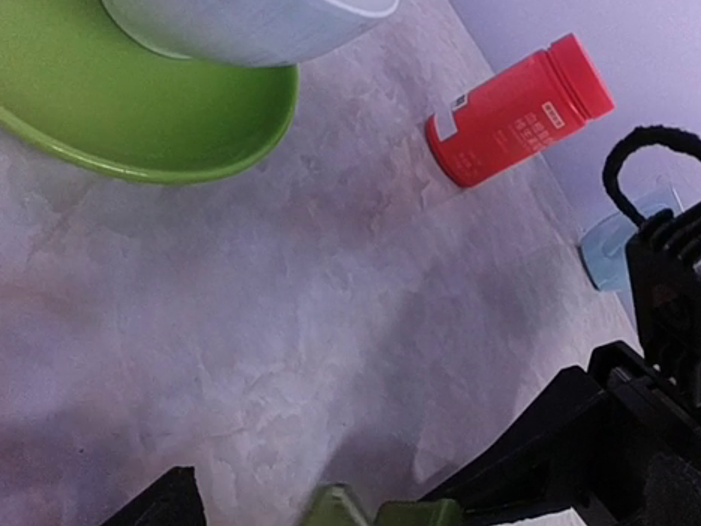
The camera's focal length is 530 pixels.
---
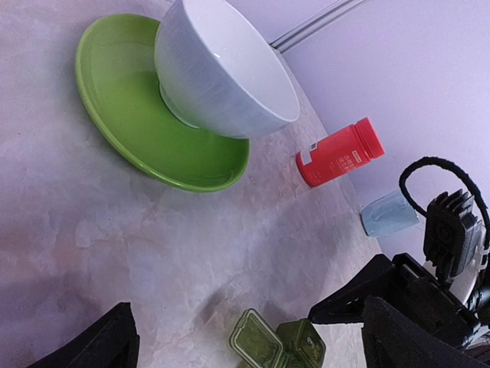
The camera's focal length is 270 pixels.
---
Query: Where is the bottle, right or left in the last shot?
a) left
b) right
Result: b
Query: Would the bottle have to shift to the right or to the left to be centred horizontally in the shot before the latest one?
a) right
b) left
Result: b
